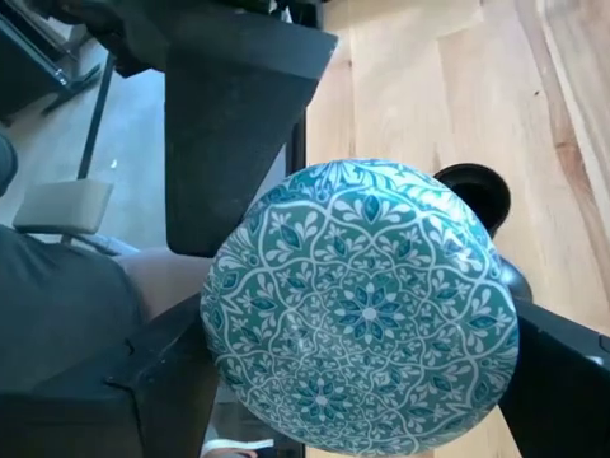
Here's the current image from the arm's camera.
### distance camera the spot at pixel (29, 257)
about 52.7cm

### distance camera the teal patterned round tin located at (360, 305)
about 7.9cm

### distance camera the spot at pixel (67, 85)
about 238.8cm

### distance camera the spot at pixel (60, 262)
about 55.9cm

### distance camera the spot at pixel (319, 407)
about 8.9cm

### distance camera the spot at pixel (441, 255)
about 7.3cm

